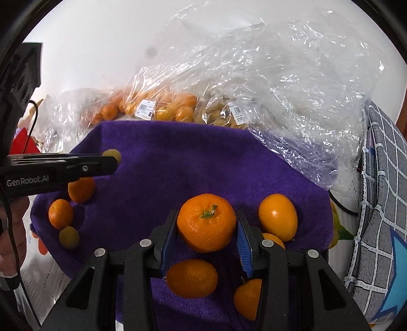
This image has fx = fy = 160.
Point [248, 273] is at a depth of 7 cm.
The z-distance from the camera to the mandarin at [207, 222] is 9 cm.
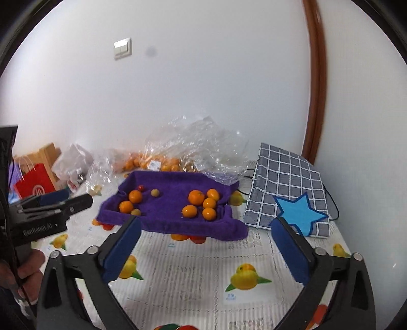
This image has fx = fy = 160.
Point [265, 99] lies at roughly 54 cm from the camera.
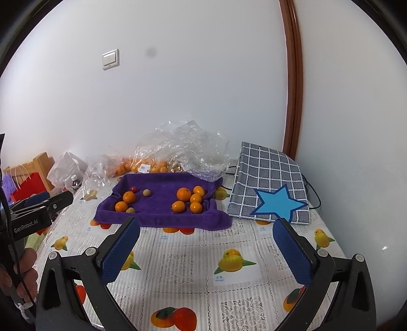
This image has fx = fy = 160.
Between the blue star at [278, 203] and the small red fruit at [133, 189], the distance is 47 cm.
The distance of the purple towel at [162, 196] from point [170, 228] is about 14 cm.
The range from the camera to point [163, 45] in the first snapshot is 21 cm.
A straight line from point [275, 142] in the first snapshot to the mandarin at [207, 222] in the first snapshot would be 11 cm long.
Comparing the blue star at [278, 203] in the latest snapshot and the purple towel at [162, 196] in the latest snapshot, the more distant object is the purple towel.
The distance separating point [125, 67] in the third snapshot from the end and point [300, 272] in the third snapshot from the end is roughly 49 cm.
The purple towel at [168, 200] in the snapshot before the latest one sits 44 cm from the camera.
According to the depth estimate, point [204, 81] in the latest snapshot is 56 cm from the camera.
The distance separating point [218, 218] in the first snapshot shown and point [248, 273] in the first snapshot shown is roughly 4 cm.
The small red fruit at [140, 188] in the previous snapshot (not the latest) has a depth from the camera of 46 cm.
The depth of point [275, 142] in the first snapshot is 15 cm.
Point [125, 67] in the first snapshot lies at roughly 31 cm from the camera.
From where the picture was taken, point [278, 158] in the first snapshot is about 15 cm away.
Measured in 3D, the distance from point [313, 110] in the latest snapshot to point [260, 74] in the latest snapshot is 27 cm.
